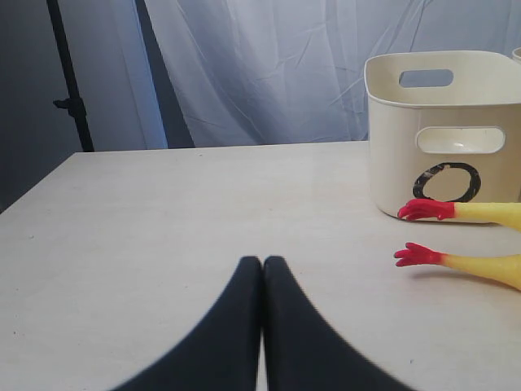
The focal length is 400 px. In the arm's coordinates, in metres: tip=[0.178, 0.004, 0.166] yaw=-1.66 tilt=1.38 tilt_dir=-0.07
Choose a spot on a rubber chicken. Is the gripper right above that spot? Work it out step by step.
Rubber chicken: pixel (503, 269)
Going straight down, the gripper lands: below the image
Error right in the image ≈ 0.197 m
Error up in the image ≈ 0.173 m
Image right, in the arm's axes = (cos(yaw), sin(yaw)) = (cos(-1.66), sin(-1.66)) = (-0.089, -0.996)
Image up, in the arm's axes = (-sin(yaw), cos(yaw)) = (0.996, -0.089)
Move = error right · image right + error up · image up = 0.197 · (-0.089, -0.996) + 0.173 · (0.996, -0.089) = (0.155, -0.212) m
New position = tip + move = (0.178, 0.004) + (0.155, -0.212) = (0.333, -0.208) m
Length of the move = √(0.155² + (-0.212)²) = 0.263 m
Lined up (within 0.02 m)? 0.263 ≥ 0.02, so no
